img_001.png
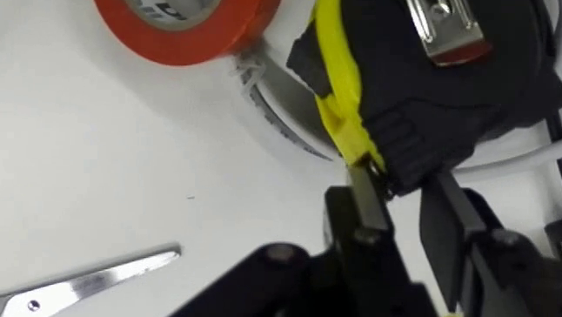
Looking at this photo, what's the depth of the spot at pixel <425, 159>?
155 millimeters.

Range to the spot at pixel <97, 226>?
250 millimeters.

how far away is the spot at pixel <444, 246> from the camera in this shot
145 millimeters.

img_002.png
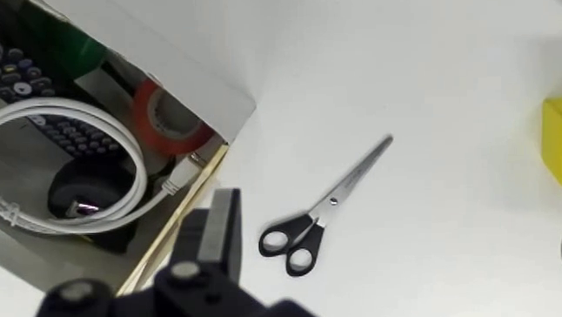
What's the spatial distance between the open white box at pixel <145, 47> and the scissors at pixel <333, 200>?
191 millimeters.

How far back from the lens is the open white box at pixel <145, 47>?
404 millimeters.

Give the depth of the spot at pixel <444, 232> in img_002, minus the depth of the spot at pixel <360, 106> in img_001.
325 millimeters.

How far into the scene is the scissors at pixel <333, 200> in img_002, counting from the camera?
483 millimeters.

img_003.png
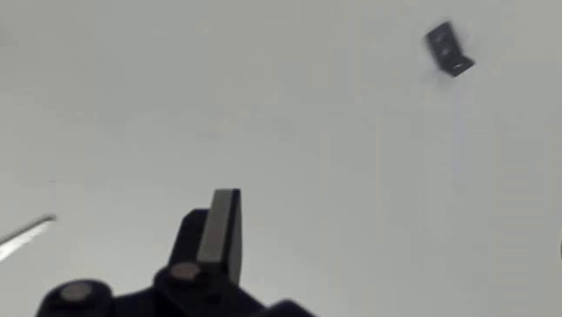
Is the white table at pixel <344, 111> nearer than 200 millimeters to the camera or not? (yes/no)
No.

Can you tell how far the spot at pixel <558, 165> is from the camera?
417 millimeters.

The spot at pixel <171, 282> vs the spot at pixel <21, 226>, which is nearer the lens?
The spot at pixel <171, 282>.

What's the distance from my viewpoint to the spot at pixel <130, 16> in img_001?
196 millimeters.

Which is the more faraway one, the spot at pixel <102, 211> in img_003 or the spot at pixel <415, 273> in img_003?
The spot at pixel <415, 273> in img_003.

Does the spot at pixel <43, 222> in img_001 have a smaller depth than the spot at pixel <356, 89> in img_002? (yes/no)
Yes.

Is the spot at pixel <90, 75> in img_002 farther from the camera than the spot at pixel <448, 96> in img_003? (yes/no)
Yes.

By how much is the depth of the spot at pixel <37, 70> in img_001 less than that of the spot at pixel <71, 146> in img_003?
107 millimeters.

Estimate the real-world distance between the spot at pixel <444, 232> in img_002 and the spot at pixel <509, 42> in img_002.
158 millimeters.

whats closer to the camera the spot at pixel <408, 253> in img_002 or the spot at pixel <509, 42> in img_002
The spot at pixel <509, 42> in img_002.

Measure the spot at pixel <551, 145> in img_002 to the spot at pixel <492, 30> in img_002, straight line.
92 millimeters.

